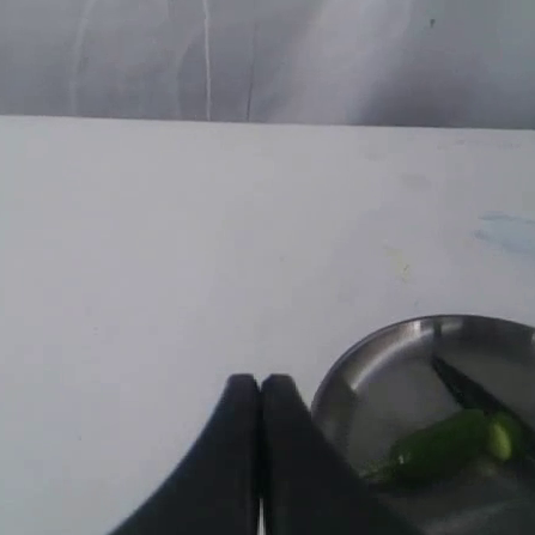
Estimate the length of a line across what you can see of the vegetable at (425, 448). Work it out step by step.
Actual span ≈ 3.1 cm
Edge pixels: (417, 430), (438, 477)
Span in pixels = √((438 - 417)² + (477 - 430)²) = 51 px
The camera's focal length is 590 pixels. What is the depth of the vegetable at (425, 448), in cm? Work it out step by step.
Distance from the camera = focal length · actual span / span in pixels = 590 · 3.1 / 51 = 35.9 cm
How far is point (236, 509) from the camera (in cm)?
7.2
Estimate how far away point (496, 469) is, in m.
0.353
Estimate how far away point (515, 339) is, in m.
0.424
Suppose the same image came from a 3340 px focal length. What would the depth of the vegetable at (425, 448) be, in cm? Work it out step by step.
Distance from the camera = focal length · actual span / span in pixels = 3340 · 3.1 / 51 = 203.0 cm
